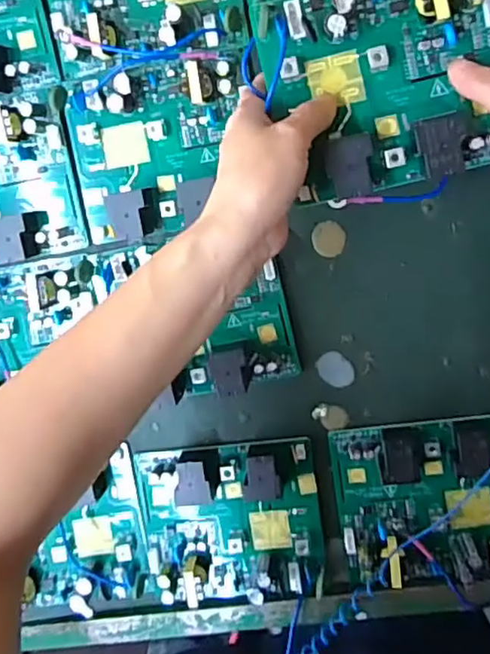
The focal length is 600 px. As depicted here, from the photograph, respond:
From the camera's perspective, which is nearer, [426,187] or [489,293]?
[426,187]

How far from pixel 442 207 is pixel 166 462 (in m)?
0.27

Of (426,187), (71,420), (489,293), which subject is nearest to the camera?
(71,420)

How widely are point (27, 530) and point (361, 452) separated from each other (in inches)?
9.34

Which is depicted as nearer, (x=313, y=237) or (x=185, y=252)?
(x=185, y=252)

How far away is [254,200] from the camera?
275mm

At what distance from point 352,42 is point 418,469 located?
0.29m

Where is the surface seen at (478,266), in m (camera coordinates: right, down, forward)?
(0.159, -0.042, 0.401)

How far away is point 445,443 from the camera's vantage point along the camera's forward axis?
1.420ft

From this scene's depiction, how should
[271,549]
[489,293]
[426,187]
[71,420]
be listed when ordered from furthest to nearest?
[271,549] → [489,293] → [426,187] → [71,420]

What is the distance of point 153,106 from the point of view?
1.311ft

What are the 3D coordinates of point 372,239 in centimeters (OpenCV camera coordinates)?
(8.9, -6.2, 40.8)

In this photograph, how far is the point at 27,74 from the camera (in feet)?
1.32

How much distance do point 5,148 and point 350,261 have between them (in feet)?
0.84

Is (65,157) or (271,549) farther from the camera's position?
(271,549)

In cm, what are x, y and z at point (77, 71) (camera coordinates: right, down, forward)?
(-11.6, -17.7, 40.1)

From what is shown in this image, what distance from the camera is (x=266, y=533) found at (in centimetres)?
46.7

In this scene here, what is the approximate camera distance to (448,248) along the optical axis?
0.40m

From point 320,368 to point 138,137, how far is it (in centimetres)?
20.6

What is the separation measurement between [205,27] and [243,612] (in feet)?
1.37

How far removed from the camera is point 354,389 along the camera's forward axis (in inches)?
17.18

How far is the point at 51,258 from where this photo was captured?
427 millimetres

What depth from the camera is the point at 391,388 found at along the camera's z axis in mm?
432
